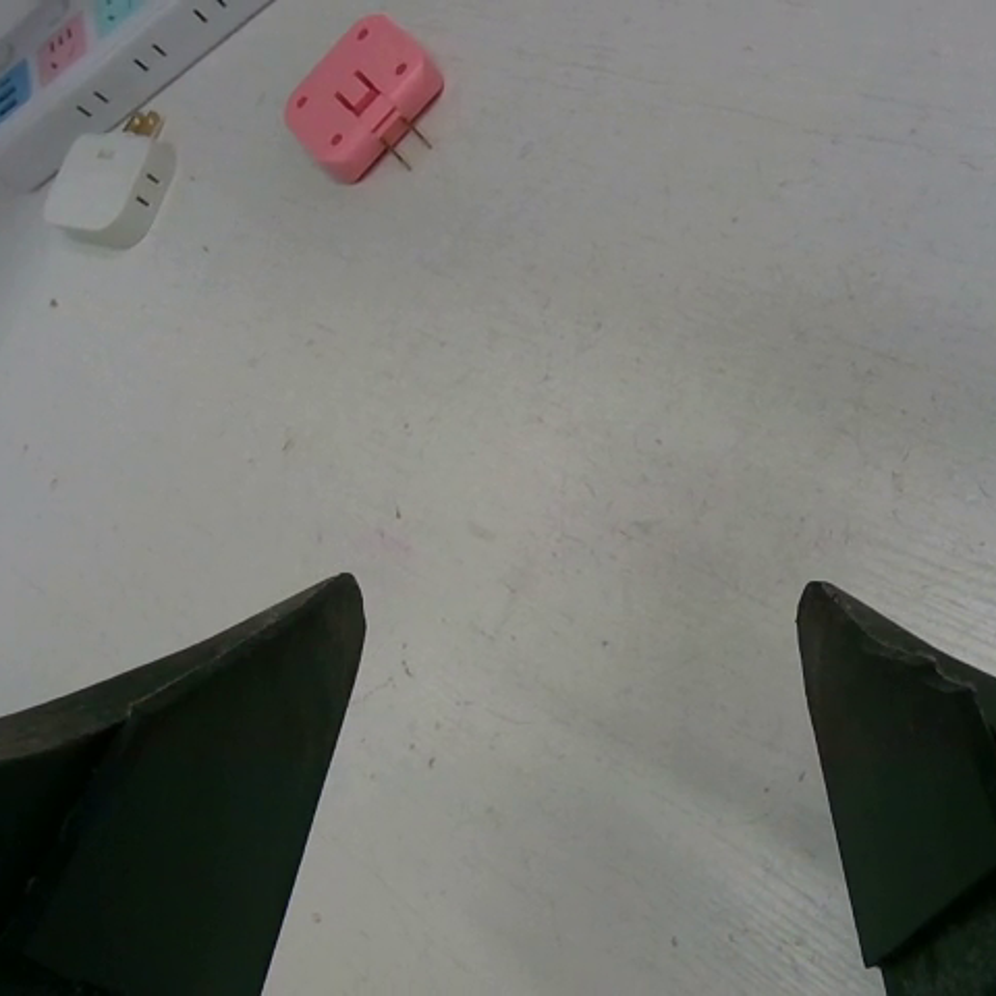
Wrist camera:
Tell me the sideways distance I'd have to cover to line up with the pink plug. Relative to the jaws, the side-to-side position of the pink plug is 10.0 cm left.
